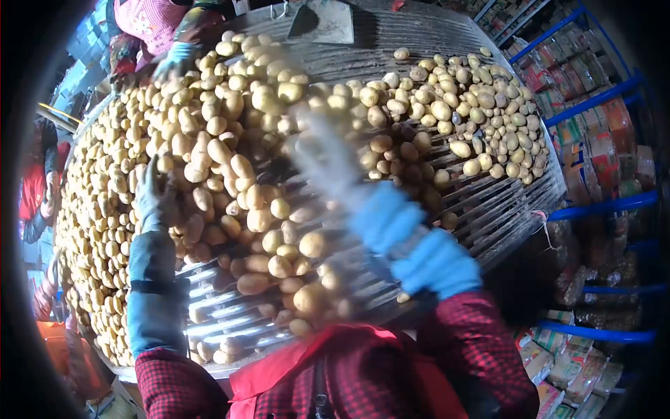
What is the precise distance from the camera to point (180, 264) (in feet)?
1.23

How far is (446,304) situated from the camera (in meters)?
0.23

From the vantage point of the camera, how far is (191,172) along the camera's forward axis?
33.5 centimetres

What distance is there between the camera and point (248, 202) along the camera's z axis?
1.225 ft

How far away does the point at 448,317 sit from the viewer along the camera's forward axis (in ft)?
0.70

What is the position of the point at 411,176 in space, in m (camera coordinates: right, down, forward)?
(0.136, -0.084, 0.439)

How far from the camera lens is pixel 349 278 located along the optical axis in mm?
416

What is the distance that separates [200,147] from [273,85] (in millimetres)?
233

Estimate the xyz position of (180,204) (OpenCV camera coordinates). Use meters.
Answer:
(-0.345, -0.024, 0.348)

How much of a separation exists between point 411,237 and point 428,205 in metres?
0.20

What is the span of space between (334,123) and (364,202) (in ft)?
0.74

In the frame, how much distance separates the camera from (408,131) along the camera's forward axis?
0.47m

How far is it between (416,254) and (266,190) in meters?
0.29

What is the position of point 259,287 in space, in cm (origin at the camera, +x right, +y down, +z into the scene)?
(-16.7, 13.7, 37.5)

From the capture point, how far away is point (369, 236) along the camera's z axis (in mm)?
313

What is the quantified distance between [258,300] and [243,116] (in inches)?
15.49

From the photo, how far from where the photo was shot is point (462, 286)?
0.25 metres
